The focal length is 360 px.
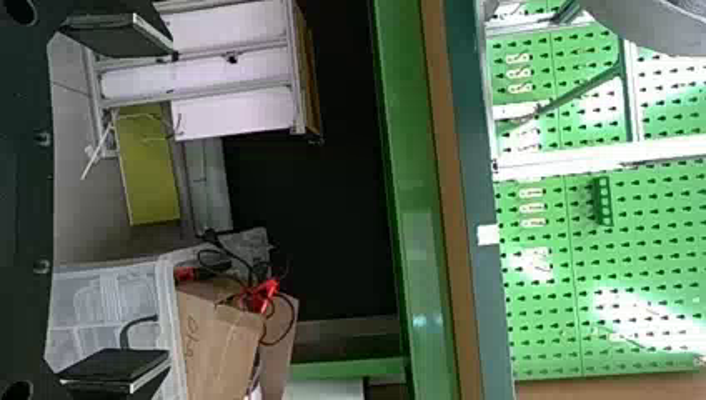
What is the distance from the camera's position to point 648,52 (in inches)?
45.76

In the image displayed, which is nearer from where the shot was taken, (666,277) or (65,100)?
(65,100)

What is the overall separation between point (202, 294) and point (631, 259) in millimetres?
1307

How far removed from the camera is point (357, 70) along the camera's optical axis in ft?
4.123

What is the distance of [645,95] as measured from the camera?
1.164 m

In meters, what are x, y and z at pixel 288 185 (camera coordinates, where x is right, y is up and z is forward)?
(-0.234, 0.062, 1.281)

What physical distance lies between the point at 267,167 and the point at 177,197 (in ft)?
1.025

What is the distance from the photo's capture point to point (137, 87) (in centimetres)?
91.2

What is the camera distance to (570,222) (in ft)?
3.900

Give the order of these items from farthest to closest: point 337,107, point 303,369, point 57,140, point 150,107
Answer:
point 337,107
point 303,369
point 150,107
point 57,140

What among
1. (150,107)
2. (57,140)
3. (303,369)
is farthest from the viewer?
(303,369)

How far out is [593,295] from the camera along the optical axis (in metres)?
1.187

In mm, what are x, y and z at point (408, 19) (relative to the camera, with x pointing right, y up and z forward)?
(73, 249, 483)

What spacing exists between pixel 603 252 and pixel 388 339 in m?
0.781

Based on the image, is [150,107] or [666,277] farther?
[666,277]

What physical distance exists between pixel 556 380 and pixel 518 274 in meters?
0.393

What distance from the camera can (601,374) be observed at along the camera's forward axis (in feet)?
3.905

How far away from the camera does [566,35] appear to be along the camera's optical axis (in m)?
1.182

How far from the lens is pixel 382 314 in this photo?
4.227ft

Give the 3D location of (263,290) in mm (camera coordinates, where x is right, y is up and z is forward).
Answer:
(-203, -195, 802)

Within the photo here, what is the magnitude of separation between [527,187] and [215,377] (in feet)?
3.471

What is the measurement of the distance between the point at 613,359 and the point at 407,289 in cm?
113.7

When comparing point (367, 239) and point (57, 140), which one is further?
point (367, 239)
